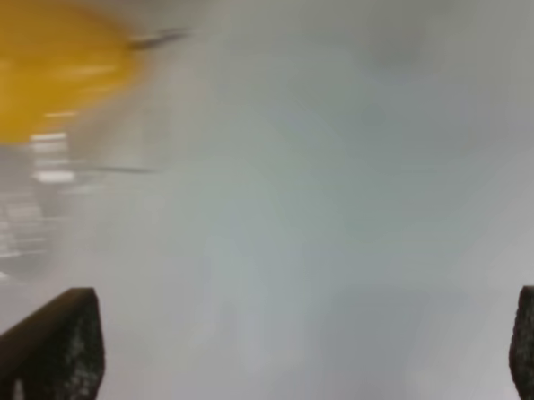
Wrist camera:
Q: The yellow fruit at (55, 68) - right of the hand or not?
(A) No (B) Yes
A: A
Q: How deep is the yellow fruit at (55, 68) relative to the fingertips, in the gripper's pointing direction?
(A) 140 mm (B) 334 mm (C) 216 mm (D) 90 mm
A: A
Q: In the wrist camera, up or down from the end effector centerline, how far is the yellow fruit at (55, 68)?
(A) up 32 mm (B) down 32 mm
A: A
